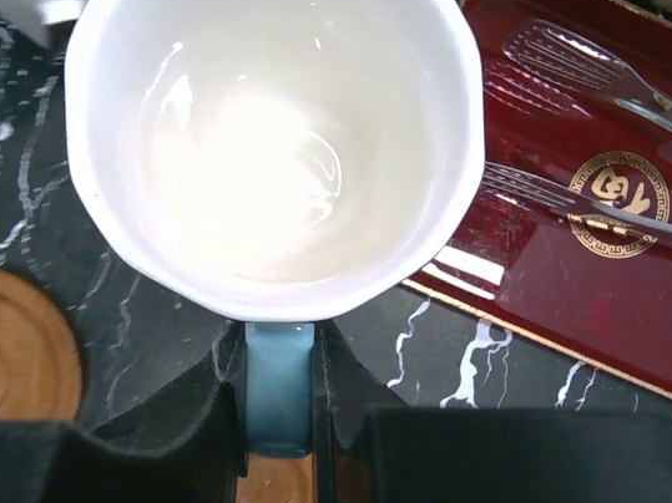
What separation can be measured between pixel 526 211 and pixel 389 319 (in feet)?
0.293

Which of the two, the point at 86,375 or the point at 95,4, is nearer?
the point at 95,4

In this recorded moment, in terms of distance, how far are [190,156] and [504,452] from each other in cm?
9.8

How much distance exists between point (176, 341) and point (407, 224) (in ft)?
0.624

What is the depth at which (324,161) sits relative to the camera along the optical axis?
0.389ft

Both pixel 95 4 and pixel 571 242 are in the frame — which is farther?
pixel 571 242

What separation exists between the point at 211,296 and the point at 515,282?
21.0cm

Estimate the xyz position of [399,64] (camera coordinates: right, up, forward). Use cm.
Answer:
(1.3, 3.8, 11.0)

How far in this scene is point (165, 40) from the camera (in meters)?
0.110

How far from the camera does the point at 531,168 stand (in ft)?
0.922

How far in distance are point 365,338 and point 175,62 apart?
7.46 inches

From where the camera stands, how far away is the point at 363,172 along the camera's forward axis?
0.381 feet

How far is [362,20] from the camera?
0.110 meters

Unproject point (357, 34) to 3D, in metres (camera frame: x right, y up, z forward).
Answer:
(0.004, 0.044, 0.111)

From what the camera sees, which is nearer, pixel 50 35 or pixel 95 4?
pixel 95 4

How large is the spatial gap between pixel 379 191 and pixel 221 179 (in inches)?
1.35

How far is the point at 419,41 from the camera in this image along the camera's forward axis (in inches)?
4.23

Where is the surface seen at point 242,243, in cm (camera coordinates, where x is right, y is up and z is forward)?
(-2.0, 0.2, 11.5)

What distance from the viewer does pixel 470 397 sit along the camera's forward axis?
11.04 inches

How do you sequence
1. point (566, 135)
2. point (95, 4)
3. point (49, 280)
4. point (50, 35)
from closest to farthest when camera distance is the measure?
point (95, 4), point (50, 35), point (49, 280), point (566, 135)

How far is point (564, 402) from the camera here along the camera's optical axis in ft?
0.934

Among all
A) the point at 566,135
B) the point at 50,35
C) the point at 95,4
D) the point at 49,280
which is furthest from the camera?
the point at 566,135

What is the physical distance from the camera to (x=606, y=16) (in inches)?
10.83
